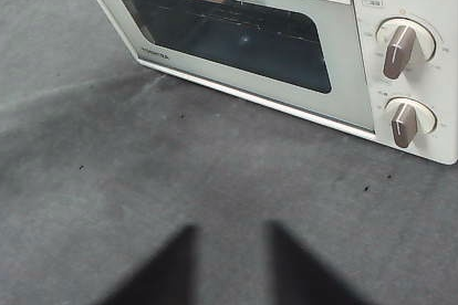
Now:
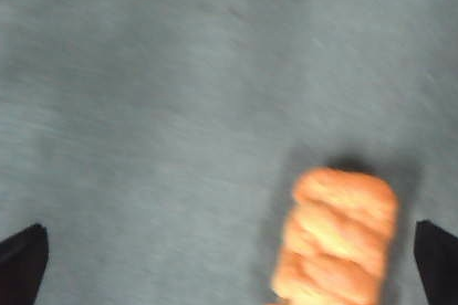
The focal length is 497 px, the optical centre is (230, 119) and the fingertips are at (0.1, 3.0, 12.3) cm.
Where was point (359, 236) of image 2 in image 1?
out of view
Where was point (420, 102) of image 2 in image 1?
out of view
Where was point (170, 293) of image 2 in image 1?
out of view
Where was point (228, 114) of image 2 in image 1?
[341, 270]
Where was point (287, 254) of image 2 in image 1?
out of view
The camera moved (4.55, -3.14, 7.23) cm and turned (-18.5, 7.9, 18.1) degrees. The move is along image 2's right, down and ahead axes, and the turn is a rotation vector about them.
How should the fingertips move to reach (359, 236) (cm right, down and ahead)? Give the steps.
Same point in image 1: out of view, so can't triangulate
Depth by eye ≈ 25.7 cm
Right of the camera = (x - centre x) · depth / focal length = (359 - 230) · 25.7 / 497 = 6.7 cm
Down from the camera = (y - centre y) · depth / focal length = (236 - 119) · 25.7 / 497 = 6.1 cm
Offset = (right, down, depth) - fingertips = (6.7, 6.1, 25.7) - (0.1, 3.0, 12.3) = (6.6, 3.1, 13.4) cm
Between the fingers? no
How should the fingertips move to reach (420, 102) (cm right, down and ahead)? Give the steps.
Same point in image 1: out of view, so can't triangulate
Depth by eye ≈ 29.9 cm
Right of the camera = (x - centre x) · depth / focal length = (420 - 230) · 29.9 / 497 = 11.4 cm
Down from the camera = (y - centre y) · depth / focal length = (102 - 119) · 29.9 / 497 = -1.0 cm
Offset = (right, down, depth) - fingertips = (11.4, -1.0, 29.9) - (0.1, 3.0, 12.3) = (11.3, -4.0, 17.6) cm
Between the fingers? no
